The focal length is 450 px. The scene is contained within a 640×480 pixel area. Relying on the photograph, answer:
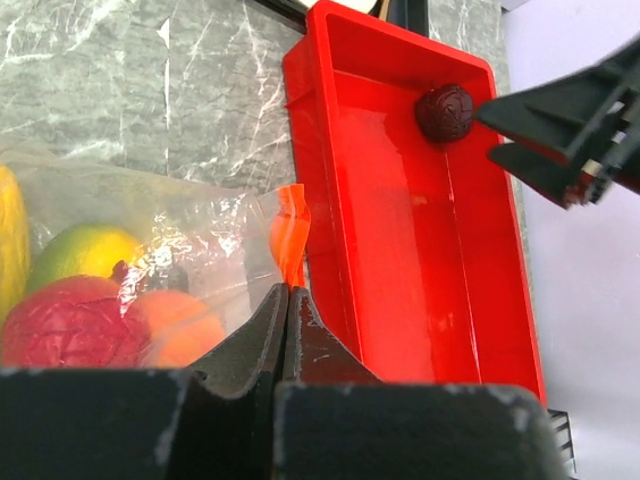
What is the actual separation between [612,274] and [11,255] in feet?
2.469

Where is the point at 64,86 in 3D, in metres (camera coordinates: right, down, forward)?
(-0.183, -0.109, 0.311)

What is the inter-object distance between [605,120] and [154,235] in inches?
13.13

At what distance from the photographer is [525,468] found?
0.029 m

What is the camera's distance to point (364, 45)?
44.8cm

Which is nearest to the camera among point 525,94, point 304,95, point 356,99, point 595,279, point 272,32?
point 525,94

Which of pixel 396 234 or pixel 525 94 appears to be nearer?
pixel 525 94

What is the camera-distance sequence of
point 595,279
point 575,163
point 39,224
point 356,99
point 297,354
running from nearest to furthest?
point 297,354
point 39,224
point 575,163
point 356,99
point 595,279

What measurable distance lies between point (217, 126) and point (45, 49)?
0.445 ft

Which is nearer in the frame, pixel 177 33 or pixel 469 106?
pixel 177 33

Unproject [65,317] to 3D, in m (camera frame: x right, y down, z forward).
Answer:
(-0.131, 0.040, 0.223)

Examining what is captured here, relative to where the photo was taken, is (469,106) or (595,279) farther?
(595,279)

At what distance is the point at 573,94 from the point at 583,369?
1.842 feet

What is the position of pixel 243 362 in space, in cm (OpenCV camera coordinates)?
(-1.4, 2.3, 8.3)

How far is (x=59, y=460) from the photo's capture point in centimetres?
2.9

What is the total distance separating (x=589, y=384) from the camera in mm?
695

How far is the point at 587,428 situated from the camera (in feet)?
2.289

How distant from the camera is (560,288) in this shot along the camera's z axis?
2.401 ft

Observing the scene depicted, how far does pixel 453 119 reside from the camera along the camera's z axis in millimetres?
534

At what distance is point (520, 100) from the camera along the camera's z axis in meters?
0.316

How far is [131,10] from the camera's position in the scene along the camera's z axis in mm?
351

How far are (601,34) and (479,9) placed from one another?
0.190 m

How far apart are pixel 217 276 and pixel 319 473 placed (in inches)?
13.73
